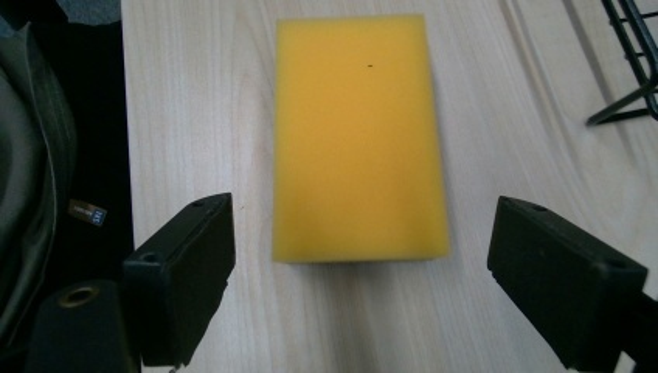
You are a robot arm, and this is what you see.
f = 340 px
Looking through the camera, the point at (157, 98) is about 0.19 m away.
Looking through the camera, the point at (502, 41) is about 0.19 m away.
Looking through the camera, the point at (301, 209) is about 0.13 m away.
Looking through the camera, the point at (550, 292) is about 0.07 m away.
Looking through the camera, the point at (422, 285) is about 0.16 m away.
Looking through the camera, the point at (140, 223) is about 0.17 m away.
